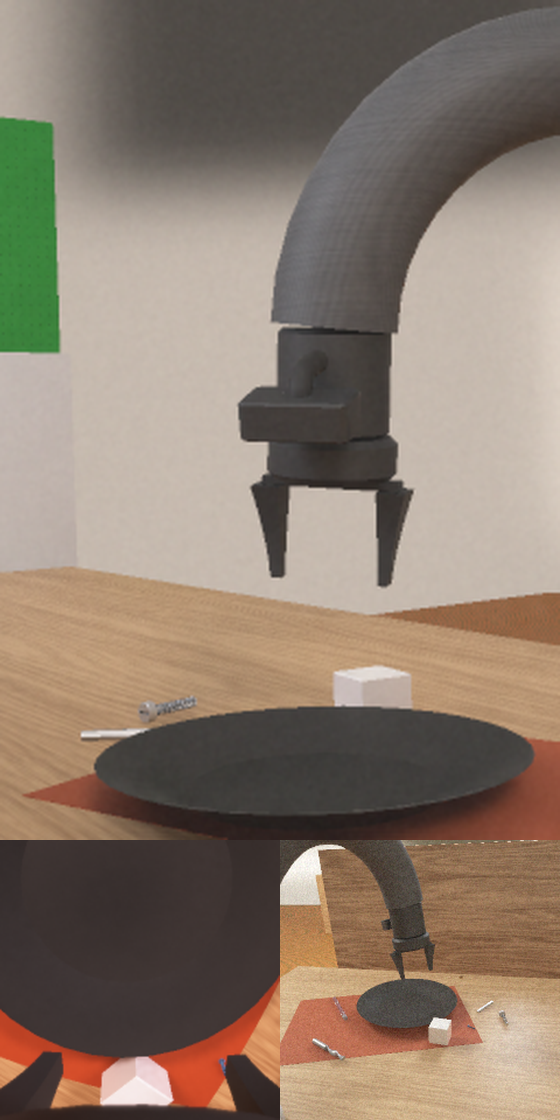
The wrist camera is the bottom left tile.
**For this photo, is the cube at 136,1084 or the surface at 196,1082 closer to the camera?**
the cube at 136,1084

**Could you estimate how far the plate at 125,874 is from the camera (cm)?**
18.7 cm

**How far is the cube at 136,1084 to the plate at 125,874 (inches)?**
5.7 in

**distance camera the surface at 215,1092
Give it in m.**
0.270 m

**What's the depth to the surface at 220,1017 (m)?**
0.214 m

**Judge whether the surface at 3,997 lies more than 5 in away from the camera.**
yes

